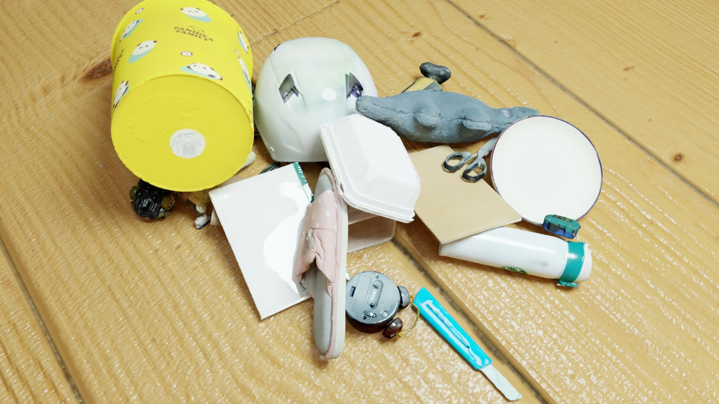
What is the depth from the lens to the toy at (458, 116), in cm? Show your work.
Edge pixels: (355, 103), (538, 113)
Actual size across the view: about 31.5 cm
Size in pixels = sqrt((538 - 355)^2 + (113 - 103)^2) = 183 px
Focal length: about 520 px
Distance from the camera = focal length * actual size / size in pixels = 520 * 31.5 / 183 = 89.5 cm
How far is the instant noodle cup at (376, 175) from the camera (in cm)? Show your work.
Edge pixels: (355, 113), (396, 221)
Actual size across the view: about 17.1 cm
Size in pixels = sqrt((396 - 355)^2 + (221 - 113)^2) = 116 px
Distance from the camera = focal length * actual size / size in pixels = 520 * 17.1 / 116 = 76.7 cm
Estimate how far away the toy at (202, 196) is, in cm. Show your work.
Edge pixels: (179, 201), (255, 158)
Actual size across the view: about 14.6 cm
Size in pixels = sqrt((255 - 179)^2 + (201 - 158)^2) = 87 px
Distance from the camera = focal length * actual size / size in pixels = 520 * 14.6 / 87 = 87.3 cm
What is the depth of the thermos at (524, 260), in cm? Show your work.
Edge pixels: (441, 244), (589, 277)
Actual size across the view: about 23.3 cm
Size in pixels = sqrt((589 - 441)^2 + (277 - 244)^2) = 152 px
Distance from the camera = focal length * actual size / size in pixels = 520 * 23.3 / 152 = 79.7 cm
